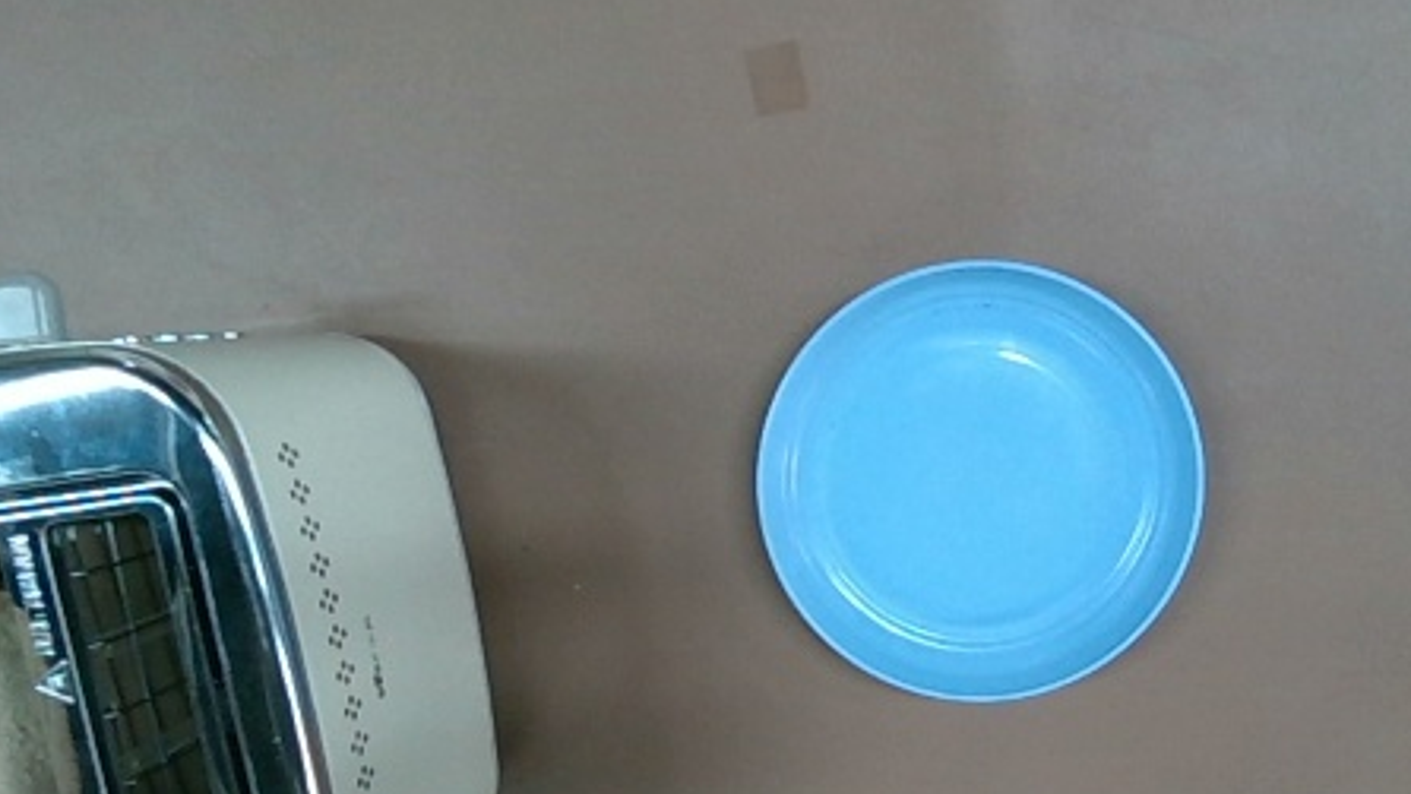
- Keeping the blue plate seen at (979, 463) where it is, which way must the toaster be moved to reach it, right or left?
- Right
- Quick one: the blue plate seen at (979, 463) narrower than 300 millimeters?
- Yes
